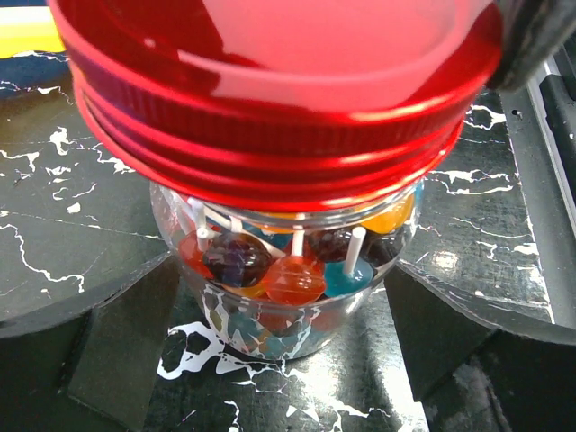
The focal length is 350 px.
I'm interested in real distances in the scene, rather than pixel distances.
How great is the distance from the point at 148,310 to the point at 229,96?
0.097 meters

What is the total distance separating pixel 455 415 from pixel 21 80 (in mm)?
307

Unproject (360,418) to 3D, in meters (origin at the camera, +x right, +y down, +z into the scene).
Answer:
(0.030, 0.085, 0.148)

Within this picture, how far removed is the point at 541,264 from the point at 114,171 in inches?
9.79

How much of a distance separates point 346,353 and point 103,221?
5.58 inches

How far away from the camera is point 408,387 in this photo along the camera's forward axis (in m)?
0.155

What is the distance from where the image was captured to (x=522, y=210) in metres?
0.208

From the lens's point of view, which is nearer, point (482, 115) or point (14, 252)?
point (14, 252)

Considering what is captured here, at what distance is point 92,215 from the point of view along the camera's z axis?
0.188 meters

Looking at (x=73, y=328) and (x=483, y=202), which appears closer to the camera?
(x=73, y=328)

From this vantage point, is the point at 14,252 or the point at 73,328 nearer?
the point at 73,328

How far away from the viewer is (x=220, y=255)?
0.085 m

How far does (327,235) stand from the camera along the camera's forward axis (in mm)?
81

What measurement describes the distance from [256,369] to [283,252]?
9.4cm

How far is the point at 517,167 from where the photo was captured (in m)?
0.233

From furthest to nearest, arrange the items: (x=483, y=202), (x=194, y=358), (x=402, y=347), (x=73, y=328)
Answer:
(x=483, y=202) → (x=194, y=358) → (x=402, y=347) → (x=73, y=328)

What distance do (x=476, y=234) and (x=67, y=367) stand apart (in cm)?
19.9

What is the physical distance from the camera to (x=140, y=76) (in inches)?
1.58

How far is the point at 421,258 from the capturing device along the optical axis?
0.617 ft

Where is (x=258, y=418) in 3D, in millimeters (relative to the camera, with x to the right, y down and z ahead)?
(-13, 83, 145)

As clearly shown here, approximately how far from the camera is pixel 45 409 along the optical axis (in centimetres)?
7.0

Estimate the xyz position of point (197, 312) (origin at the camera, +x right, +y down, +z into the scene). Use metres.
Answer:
(-0.043, 0.044, 0.165)

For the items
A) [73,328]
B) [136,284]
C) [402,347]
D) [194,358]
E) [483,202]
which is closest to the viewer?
[73,328]
